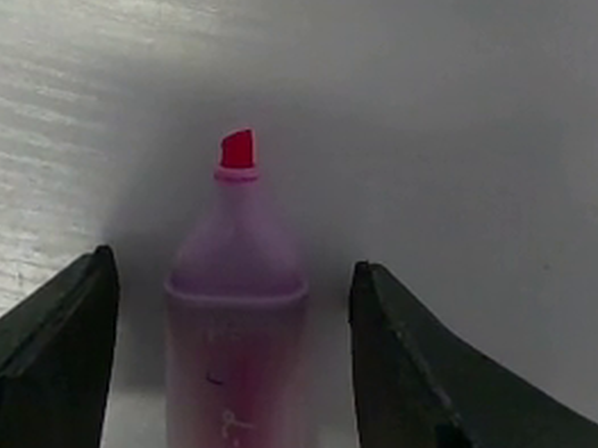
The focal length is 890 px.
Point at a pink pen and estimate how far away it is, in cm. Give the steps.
Position in the image: (235, 283)
Opposite edges: (169, 409), (305, 409)
Apparent span = 305 - 169 = 136 px
Real span: about 2.3 cm
Distance = focal length * real span / apparent span = 890 * 2.3 / 136 = 15.1 cm
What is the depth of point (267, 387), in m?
0.146
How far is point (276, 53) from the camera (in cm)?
14.4
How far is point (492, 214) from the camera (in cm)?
15.0
